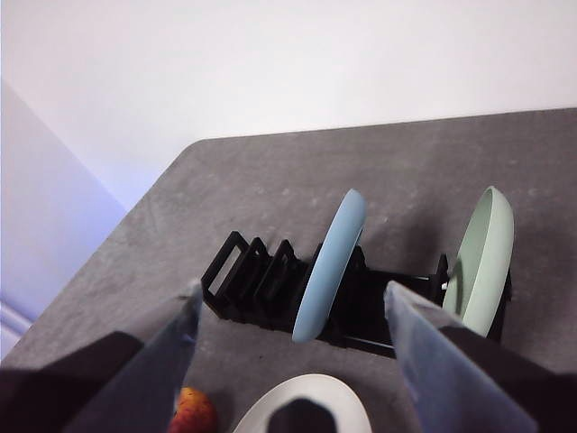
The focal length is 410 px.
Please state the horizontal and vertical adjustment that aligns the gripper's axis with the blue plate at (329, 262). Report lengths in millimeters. In the tool frame, pointing the fingers straight at the blue plate at (329, 262) calls for a shift of 34 millimeters right and 116 millimeters down.
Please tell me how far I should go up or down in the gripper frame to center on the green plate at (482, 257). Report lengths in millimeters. The TCP, moving up or down in the end effector's frame to center on the green plate at (482, 257), needs to go 76 millimeters down.
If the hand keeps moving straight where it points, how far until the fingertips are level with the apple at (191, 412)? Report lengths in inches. The apple at (191, 412): 9.8 inches.
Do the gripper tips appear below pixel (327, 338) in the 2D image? No.
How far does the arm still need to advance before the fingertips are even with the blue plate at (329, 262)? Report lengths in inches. Roughly 9.5 inches.
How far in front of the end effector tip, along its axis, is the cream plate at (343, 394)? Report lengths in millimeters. Approx. 240 millimeters.
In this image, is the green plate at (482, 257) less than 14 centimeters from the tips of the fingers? No
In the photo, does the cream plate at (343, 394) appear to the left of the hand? No
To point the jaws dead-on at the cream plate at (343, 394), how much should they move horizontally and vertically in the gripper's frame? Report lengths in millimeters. The gripper should go 54 millimeters right and 282 millimeters down.
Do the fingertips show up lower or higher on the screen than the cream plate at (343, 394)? The fingertips are higher in the image.
